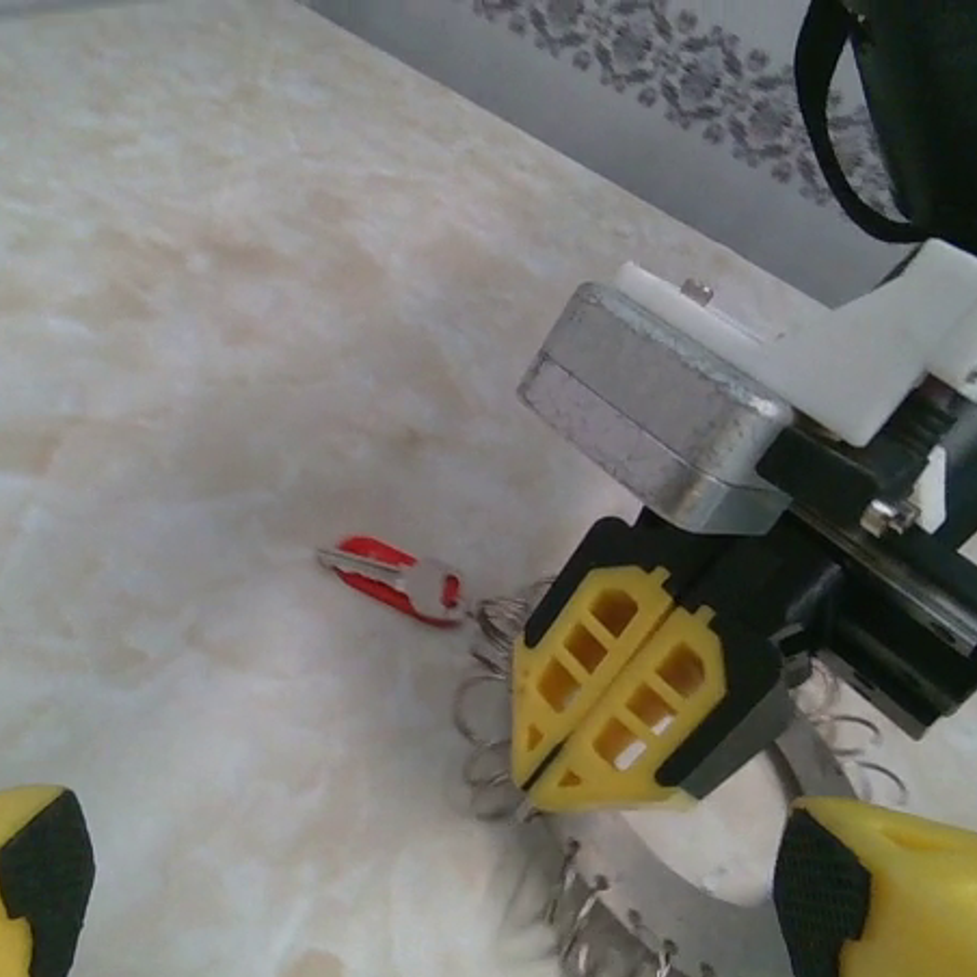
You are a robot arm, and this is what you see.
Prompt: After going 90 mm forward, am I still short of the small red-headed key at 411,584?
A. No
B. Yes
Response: B.

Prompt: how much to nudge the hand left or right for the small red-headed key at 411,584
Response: Left: 7 mm.

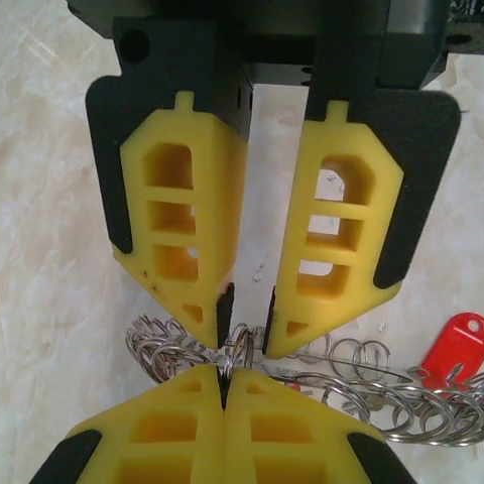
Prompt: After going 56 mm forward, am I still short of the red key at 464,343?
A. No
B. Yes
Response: B.

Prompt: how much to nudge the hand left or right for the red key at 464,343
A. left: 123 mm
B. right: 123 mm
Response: B.

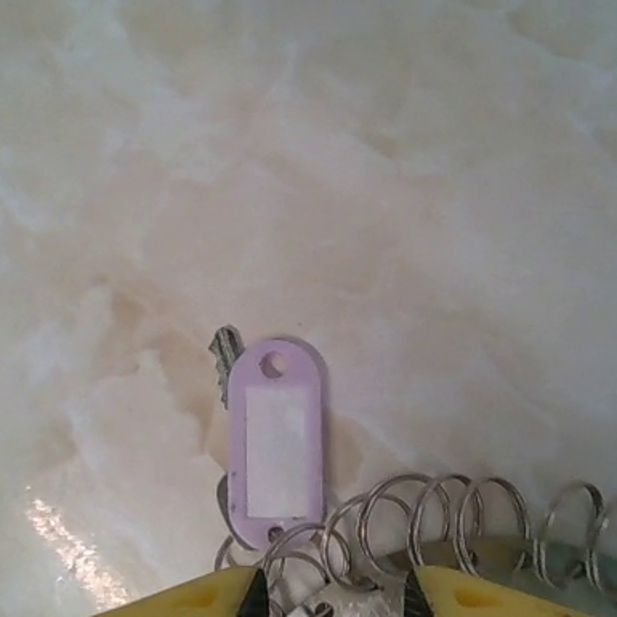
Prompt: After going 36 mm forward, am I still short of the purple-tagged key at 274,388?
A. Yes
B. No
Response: A.

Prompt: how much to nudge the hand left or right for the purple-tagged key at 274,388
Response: Left: 14 mm.

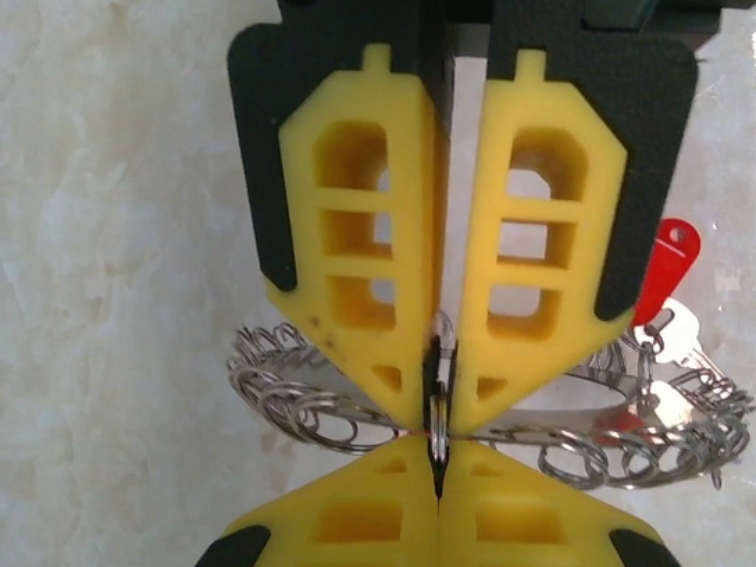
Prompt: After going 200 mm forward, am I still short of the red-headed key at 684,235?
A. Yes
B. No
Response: B.

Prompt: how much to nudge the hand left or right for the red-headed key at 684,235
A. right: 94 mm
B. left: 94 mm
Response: A.

